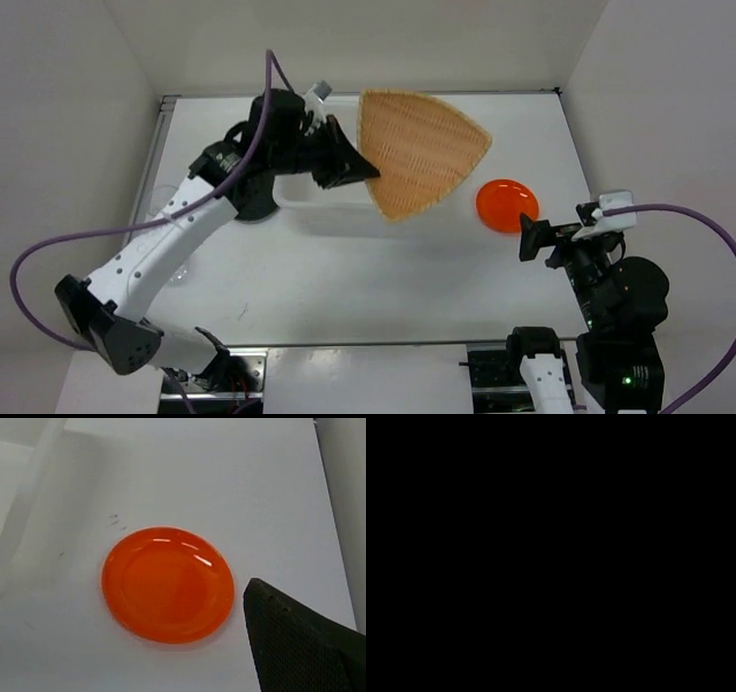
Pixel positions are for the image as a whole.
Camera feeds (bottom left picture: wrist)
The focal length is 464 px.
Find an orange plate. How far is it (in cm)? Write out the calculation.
Position in the image: (166, 584)
Edge pixels: (101, 585), (234, 585)
Size in pixels = 234 - 101 = 133 px
Real size ≈ 15.3 cm
Distance = focal length × real size / size in pixels = 464 × 15.3 / 133 = 53.4 cm
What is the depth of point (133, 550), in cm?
55.6
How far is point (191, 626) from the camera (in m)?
0.503
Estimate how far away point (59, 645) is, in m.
0.486
